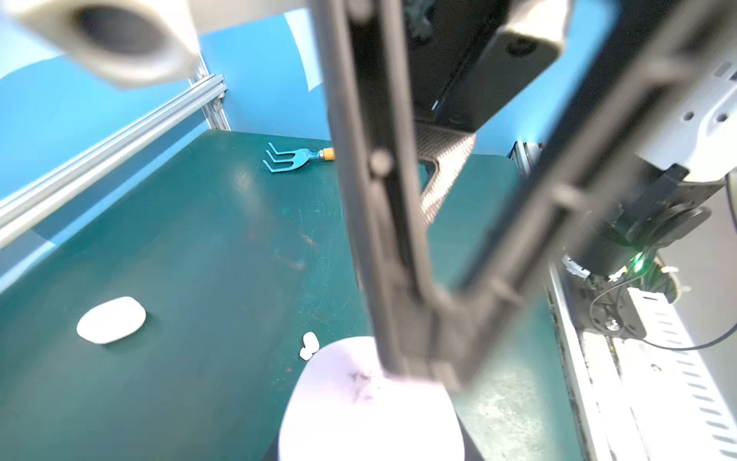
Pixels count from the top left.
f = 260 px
What distance is the point at [309, 81] from the camera at, in millimeters? Tell me briefly.
Roughly 558 millimeters.
From the point at [81, 203], how far is the point at [309, 81], in millimeters? Tell me briefly.
Close to 458 millimeters.
Estimate the real-world distance between the point at [137, 327] and the point at [644, 254]. (in millimeters) Tell me briefly.
The distance is about 590 millimeters.
which is nearer, the point at [269, 136] or the point at [81, 203]
Tell me briefly.
The point at [81, 203] is the nearer one.
Distance of the point at [83, 313] relative to the point at [269, 136], in millimeters? Tell me briefly.
Estimated: 443 millimeters.
